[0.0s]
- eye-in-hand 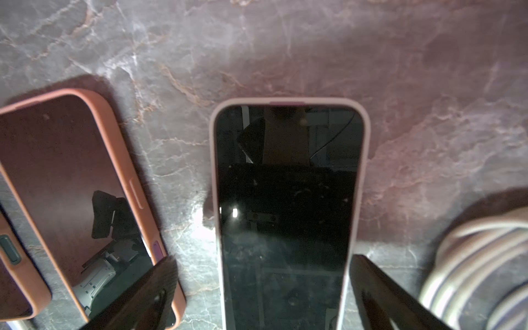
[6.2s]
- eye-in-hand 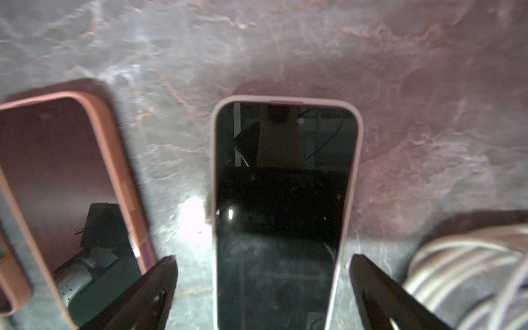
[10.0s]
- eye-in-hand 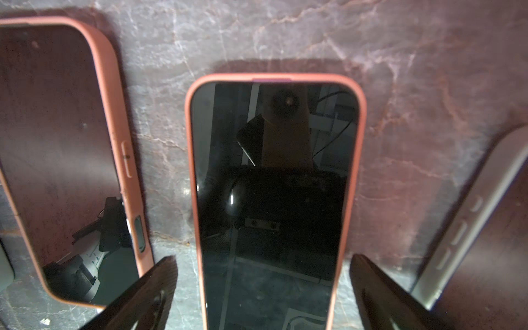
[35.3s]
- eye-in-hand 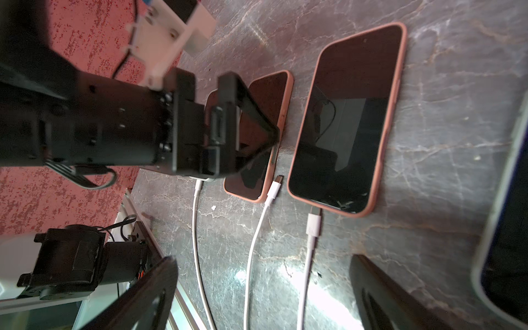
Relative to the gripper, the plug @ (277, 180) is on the right.
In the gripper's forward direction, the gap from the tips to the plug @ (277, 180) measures 4.3 in.
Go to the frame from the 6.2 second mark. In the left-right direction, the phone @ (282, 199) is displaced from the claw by 0.5 in to the right.
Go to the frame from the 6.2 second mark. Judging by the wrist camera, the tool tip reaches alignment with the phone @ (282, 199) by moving up.
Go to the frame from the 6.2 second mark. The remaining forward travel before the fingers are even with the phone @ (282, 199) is 0.8 in.
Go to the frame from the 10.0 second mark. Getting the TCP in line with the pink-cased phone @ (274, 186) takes 0.2 in to the right and 1.5 in up.
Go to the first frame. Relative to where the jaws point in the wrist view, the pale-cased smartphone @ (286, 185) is 1.3 in up.
